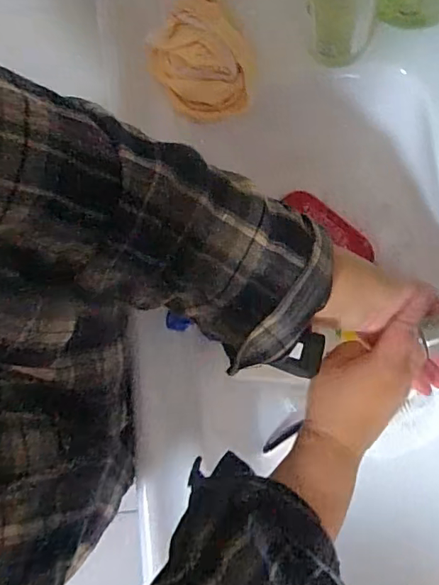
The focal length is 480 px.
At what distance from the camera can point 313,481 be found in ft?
1.234

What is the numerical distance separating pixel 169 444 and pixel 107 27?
0.481 meters

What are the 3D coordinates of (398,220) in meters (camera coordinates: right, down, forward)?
(0.229, -0.096, 0.576)

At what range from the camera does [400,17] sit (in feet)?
1.504

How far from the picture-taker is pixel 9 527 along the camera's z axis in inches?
11.77

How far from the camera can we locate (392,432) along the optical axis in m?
0.601

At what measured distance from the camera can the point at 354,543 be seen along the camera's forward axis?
1.815 ft

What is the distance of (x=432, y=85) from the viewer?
46.8 centimetres

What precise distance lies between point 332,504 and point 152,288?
0.201 meters

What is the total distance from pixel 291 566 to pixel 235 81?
17.29 inches

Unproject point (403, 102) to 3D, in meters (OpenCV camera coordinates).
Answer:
(0.211, -0.221, 0.496)

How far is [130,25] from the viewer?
56.5 centimetres

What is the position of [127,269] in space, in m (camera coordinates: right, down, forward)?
(-0.056, -0.020, 0.325)

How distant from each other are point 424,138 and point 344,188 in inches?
5.14

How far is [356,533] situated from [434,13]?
0.567 metres

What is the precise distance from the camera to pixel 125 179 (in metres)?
0.287

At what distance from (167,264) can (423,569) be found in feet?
1.370

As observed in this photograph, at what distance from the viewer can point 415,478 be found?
0.567 meters
